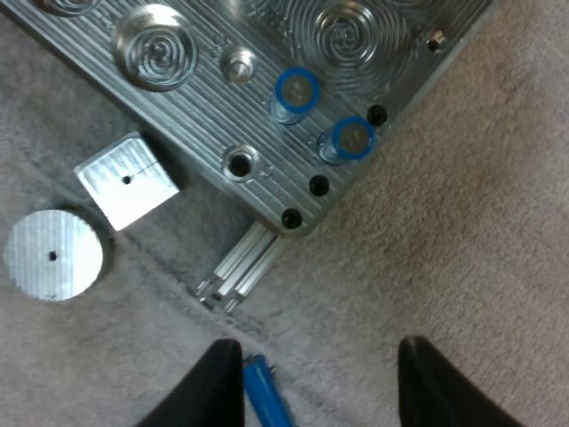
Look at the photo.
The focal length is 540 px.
Work out how far the standing blue cylinders at pixel (295, 92) is from the camera's viewpoint. Give it in m.
0.222 m
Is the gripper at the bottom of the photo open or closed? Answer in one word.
Open
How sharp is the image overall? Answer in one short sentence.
The image is somewhat soft and slightly blurry.
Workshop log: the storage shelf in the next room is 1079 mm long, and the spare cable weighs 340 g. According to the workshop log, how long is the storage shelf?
1079 mm
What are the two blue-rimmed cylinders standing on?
The metal board with holes
How far away does the point at (123, 189) sit from the point where this was shot? Give it in m.
0.290 m
